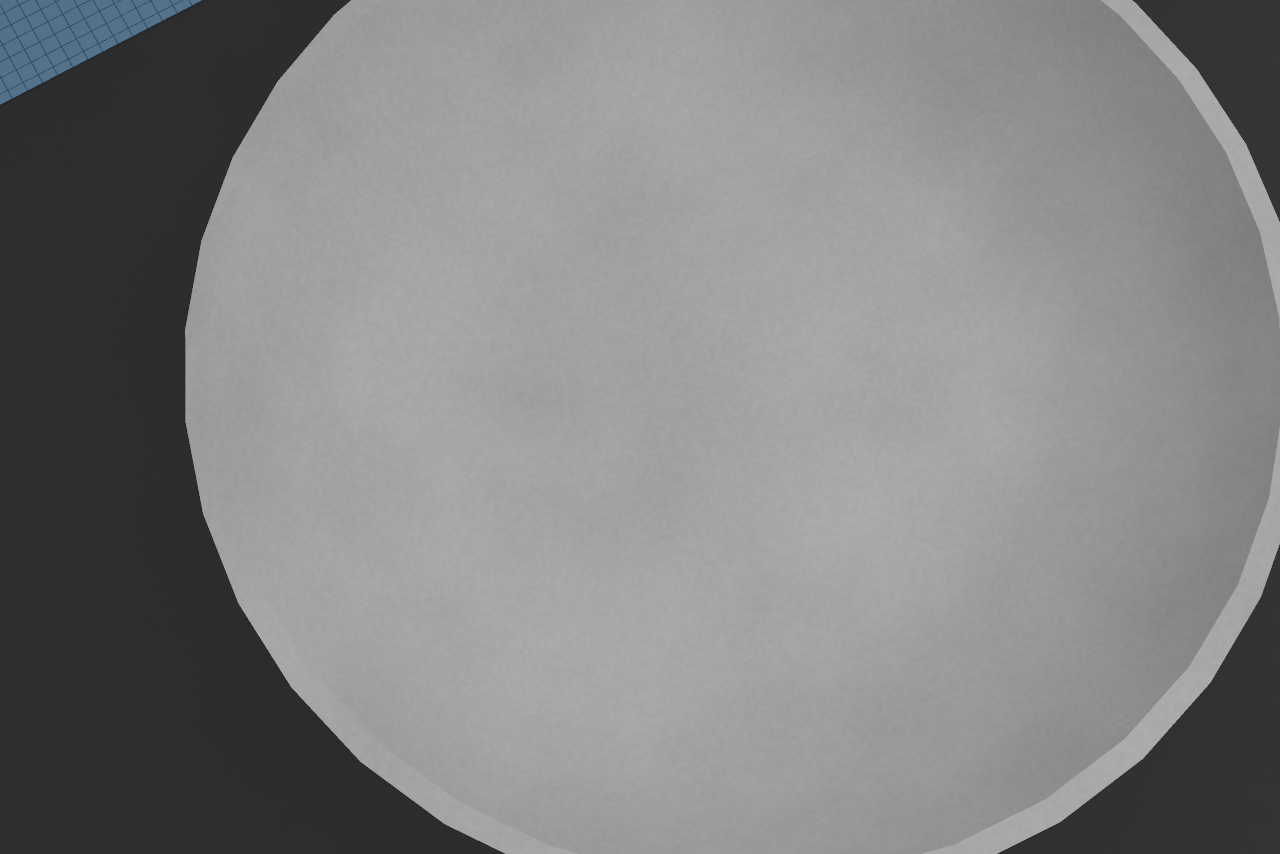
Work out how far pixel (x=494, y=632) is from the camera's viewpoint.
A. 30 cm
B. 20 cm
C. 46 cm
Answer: B
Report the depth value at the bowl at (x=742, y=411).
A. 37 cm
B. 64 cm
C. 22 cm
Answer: C
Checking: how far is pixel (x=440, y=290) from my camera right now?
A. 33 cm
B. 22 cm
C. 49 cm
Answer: B
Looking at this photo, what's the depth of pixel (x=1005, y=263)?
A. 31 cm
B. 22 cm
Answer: B
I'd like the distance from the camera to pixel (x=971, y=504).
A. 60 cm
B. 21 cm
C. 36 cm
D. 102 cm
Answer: B
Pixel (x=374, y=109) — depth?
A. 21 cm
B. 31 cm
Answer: A
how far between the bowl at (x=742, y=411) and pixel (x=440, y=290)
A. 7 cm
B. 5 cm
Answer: B
